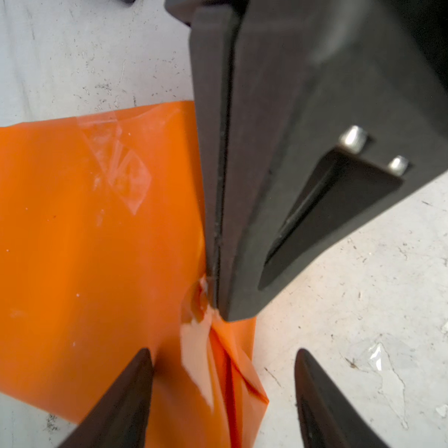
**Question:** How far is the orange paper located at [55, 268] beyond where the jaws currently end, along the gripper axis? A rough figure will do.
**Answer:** 4 centimetres

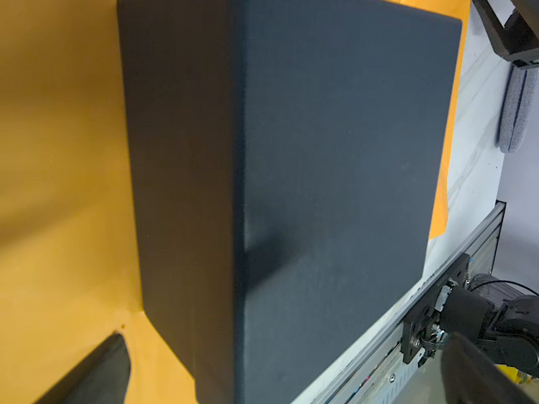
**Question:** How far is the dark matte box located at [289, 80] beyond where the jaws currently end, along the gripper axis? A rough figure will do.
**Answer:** 3 centimetres

